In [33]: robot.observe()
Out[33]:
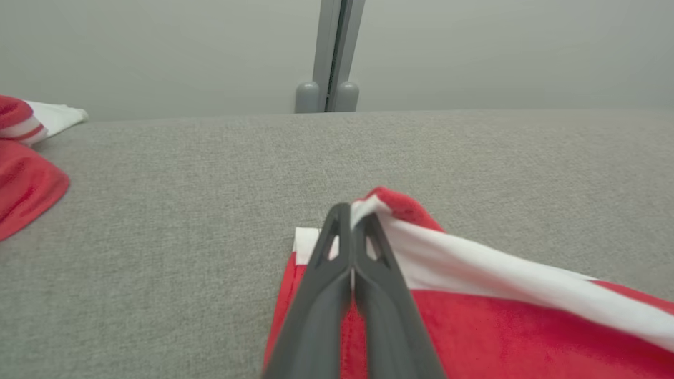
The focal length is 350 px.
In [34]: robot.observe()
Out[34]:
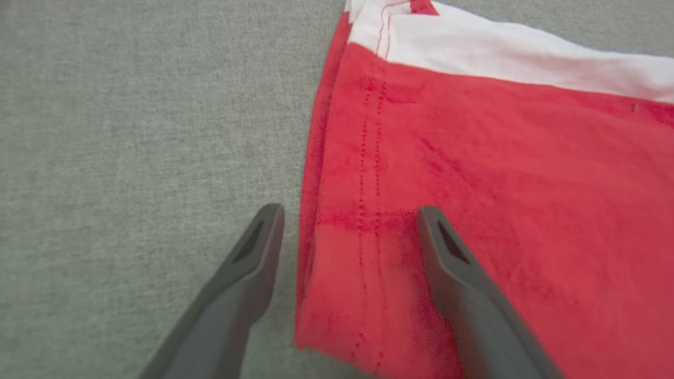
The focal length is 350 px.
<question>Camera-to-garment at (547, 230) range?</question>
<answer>about 12.0 cm</answer>
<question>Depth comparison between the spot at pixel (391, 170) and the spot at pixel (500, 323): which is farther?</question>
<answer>the spot at pixel (391, 170)</answer>
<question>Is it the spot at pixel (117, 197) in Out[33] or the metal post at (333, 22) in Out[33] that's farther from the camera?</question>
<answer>the metal post at (333, 22) in Out[33]</answer>
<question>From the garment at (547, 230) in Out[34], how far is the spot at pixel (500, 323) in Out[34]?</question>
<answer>about 7.1 cm</answer>
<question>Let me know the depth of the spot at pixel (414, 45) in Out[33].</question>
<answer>about 56.7 cm</answer>
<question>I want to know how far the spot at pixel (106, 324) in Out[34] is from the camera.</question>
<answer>about 10.0 cm</answer>
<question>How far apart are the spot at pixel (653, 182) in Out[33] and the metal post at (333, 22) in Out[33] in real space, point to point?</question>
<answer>about 44.0 cm</answer>
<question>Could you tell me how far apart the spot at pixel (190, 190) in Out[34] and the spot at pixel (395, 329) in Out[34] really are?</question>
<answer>about 7.9 cm</answer>
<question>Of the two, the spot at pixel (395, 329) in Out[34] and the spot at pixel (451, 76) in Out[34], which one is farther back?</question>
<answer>the spot at pixel (451, 76) in Out[34]</answer>
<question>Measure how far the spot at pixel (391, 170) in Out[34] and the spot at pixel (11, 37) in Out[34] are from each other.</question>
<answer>about 15.6 cm</answer>
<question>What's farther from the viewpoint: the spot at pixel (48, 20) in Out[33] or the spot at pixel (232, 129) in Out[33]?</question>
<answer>the spot at pixel (48, 20) in Out[33]</answer>
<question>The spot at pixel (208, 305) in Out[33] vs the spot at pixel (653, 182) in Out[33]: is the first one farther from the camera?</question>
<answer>no</answer>
